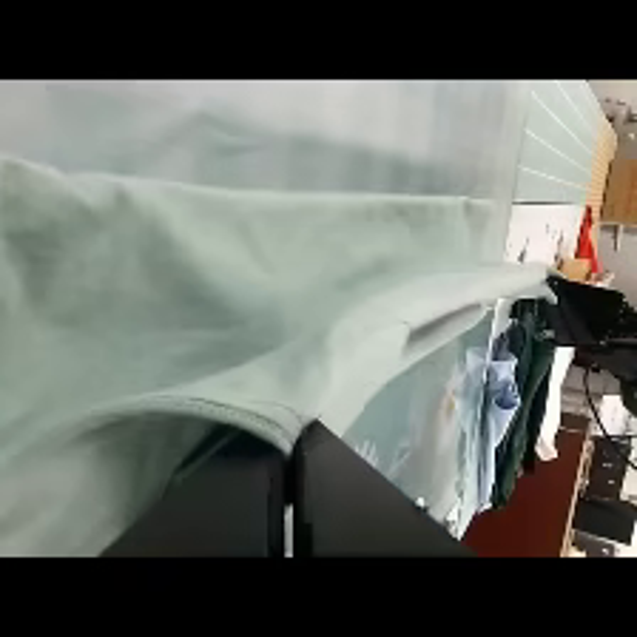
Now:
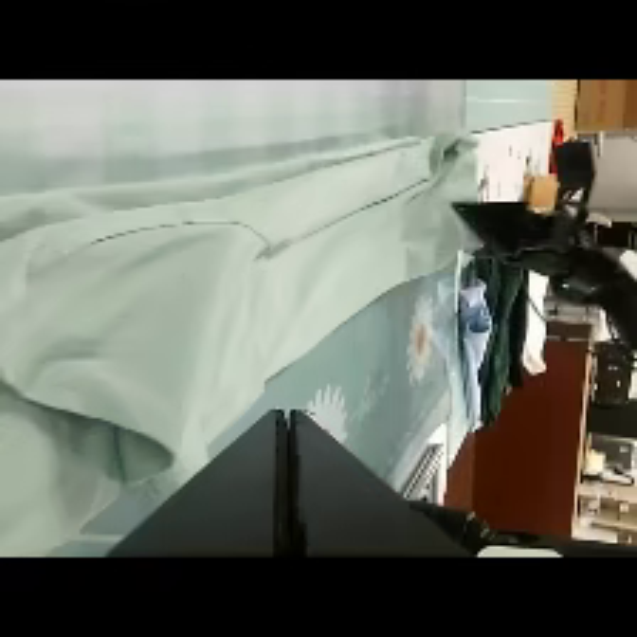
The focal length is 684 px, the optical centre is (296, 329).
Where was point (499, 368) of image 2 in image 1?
[516, 449]
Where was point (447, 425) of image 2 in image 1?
[461, 500]
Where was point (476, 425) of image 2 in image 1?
[485, 505]
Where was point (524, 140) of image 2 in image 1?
[559, 221]
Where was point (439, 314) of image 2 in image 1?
[465, 383]
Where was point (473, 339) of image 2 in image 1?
[497, 415]
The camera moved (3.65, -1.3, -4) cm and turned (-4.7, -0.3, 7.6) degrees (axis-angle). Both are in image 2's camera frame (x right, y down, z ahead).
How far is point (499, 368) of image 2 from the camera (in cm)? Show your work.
In image 1: (516, 449)
Lens distortion: small
Without the rotation = (516, 449) rotated by (4.7, 0.3, -7.6) degrees = (528, 362)
Parallax in x = 528 − 499 = 29 px
Pixels from centre = 528 − 296 = 232 px
Depth = (focal length × move right − pixels from centre × move ahead) ÷ parallax = (684 × 3.65 − 232 × (-4)) ÷ 29 = (2496.6 − (-928)) ÷ 29 = 3424.6 ÷ 29 = 118.1 cm
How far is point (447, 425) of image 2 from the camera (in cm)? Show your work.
In image 1: (461, 500)
Lens distortion: small
Without the rotation = (461, 500) rotated by (4.7, 0.3, -7.6) degrees = (479, 419)
Parallax in x = 479 − 447 = 32 px
Pixels from centre = 479 − 296 = 183 px
Depth = (focal length × move right − pixels from centre × move ahead) ÷ parallax = (684 × 3.65 − 183 × (-4)) ÷ 32 = (2496.6 − (-732)) ÷ 32 = 3228.6 ÷ 32 = 100.9 cm
